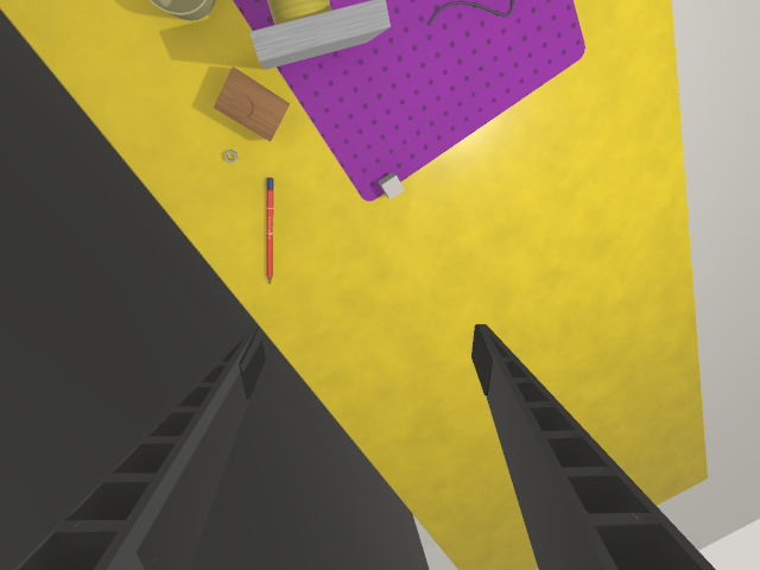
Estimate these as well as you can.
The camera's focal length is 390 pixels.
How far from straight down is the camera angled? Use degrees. Approx. 28°
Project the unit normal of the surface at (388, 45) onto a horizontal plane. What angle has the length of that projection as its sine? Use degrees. Approx. 0°
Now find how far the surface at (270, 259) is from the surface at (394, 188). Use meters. Approx. 0.191 metres
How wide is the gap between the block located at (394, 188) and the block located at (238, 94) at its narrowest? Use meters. Approx. 0.139 metres
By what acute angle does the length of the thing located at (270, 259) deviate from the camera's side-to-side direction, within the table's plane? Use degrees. Approx. 83°
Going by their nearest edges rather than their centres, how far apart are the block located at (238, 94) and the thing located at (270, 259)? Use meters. Approx. 0.046 metres
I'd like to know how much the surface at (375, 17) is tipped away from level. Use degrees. Approx. 0°
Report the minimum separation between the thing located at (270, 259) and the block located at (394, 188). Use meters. Approx. 0.133 metres
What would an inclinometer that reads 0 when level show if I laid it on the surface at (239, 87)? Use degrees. Approx. 0°
